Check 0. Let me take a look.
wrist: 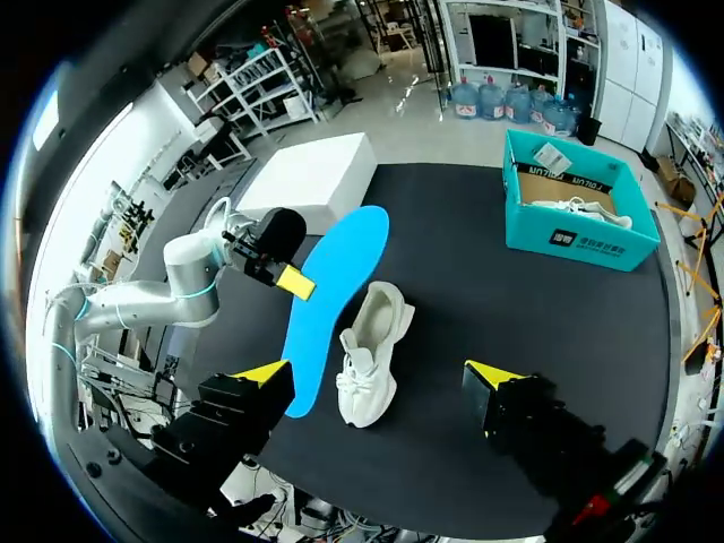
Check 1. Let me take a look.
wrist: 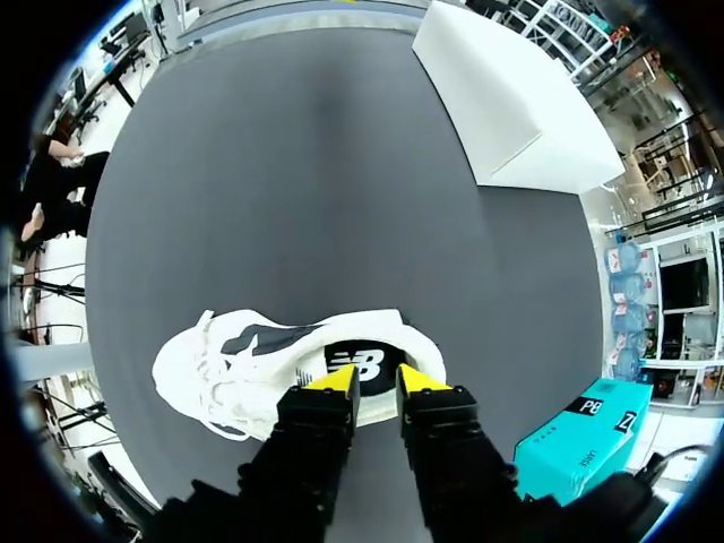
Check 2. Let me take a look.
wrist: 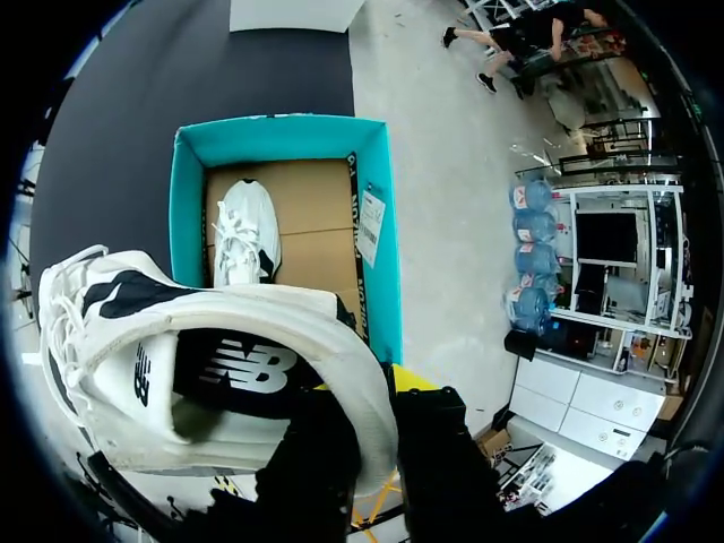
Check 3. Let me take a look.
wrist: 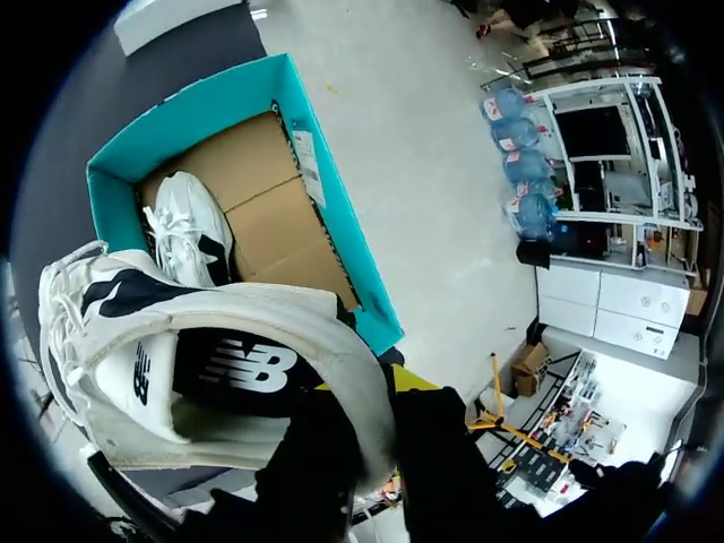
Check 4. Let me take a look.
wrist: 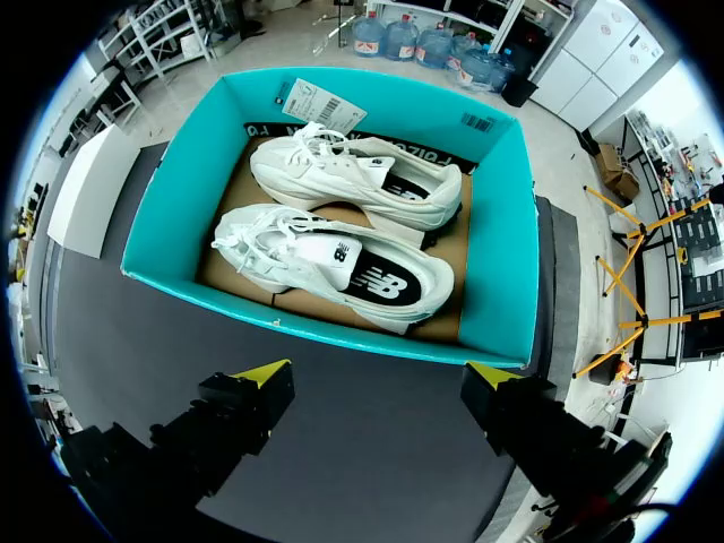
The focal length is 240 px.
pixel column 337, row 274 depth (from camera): 21 centimetres
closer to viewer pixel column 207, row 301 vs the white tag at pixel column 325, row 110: pixel column 207, row 301
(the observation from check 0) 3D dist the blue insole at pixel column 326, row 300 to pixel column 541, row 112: 269 centimetres
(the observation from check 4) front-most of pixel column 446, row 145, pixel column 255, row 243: pixel column 255, row 243
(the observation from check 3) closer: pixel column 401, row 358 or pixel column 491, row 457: pixel column 401, row 358
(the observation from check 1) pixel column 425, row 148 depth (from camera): 29 centimetres
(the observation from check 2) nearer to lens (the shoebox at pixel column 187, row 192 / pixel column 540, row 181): the shoebox at pixel column 187, row 192
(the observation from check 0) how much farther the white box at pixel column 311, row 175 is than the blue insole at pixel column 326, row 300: 35 centimetres
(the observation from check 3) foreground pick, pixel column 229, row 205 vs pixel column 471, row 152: pixel column 229, row 205
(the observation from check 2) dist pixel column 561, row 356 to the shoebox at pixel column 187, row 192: 280 centimetres
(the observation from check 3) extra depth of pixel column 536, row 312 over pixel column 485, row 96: 87 centimetres
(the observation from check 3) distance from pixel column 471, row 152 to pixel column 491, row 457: 295 centimetres
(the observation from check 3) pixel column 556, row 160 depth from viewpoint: 177 centimetres
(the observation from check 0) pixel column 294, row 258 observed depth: 66 centimetres
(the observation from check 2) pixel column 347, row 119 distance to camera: 26 centimetres
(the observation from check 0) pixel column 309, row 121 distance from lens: 295 centimetres
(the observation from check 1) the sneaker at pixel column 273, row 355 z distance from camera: 15 centimetres
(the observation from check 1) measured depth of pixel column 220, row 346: 16 centimetres
